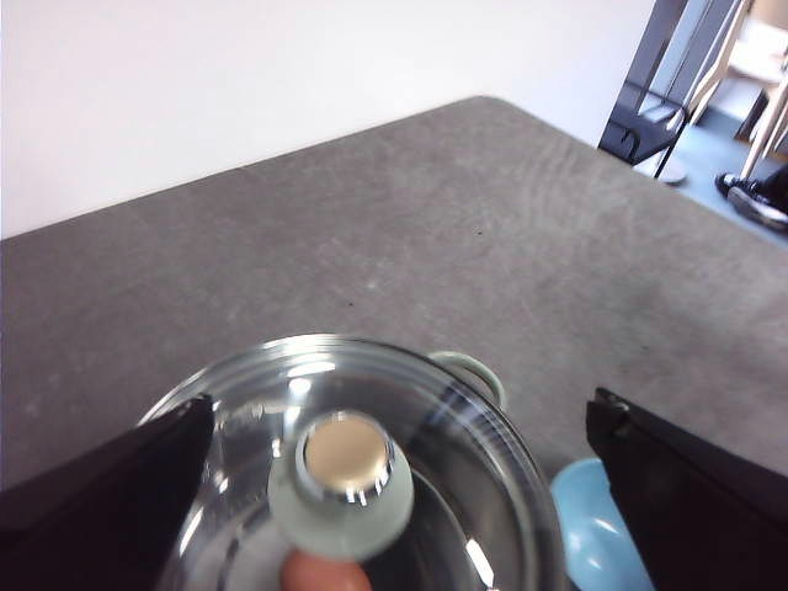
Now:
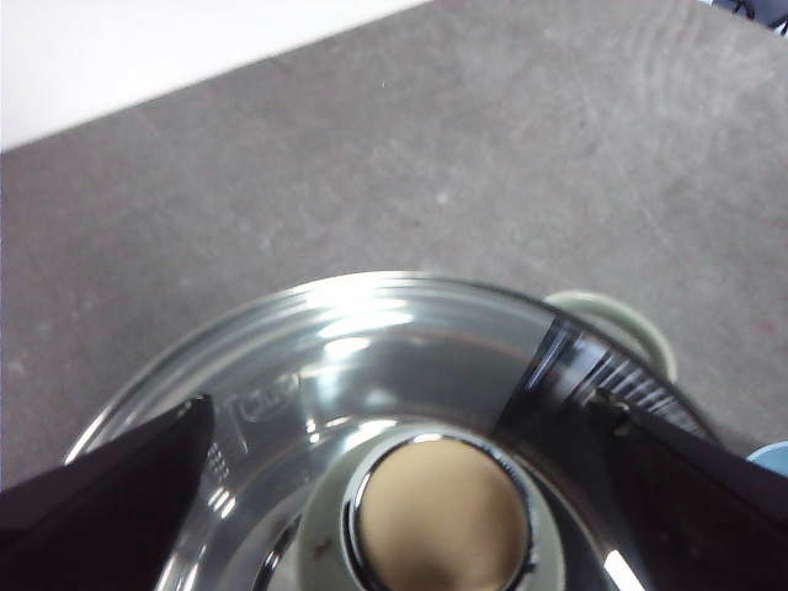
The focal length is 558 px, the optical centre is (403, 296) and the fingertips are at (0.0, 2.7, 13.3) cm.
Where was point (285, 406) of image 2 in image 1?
[251, 424]
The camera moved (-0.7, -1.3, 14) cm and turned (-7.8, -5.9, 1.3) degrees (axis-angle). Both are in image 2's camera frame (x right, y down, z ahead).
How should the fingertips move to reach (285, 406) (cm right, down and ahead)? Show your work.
Match in image 1: (251, 424)
Lens distortion: small
With the camera's turn undone = (251, 424) rotated by (7.8, 5.9, -1.3) degrees = (316, 347)
Disparity in y = 347 − 406 = -59 px
Pixels from centre = 347 − 296 = 51 px
Depth = (focal length × move down − pixels from centre × move ahead) / disparity = (558 × (-1.3) − 51 × 14) / (-59) = (-725.4 − 714) / (-59) = -1439.4 / (-59) = 24.4 cm
Right of the camera = (x − centre x) × depth / focal length = (285 − 403) × 24.4 / 558 = -5.2 cm
Down from the camera = (y − centre y) × depth / focal length = (406 − 296) × 24.4 / 558 = 4.8 cm
Offset = (right, down, depth) − fingertips = (-5.2, 4.8, 24.4) − (0.0, 2.7, 13.3) = (-5.2, 2.1, 11.1) cm
Between the fingers? no
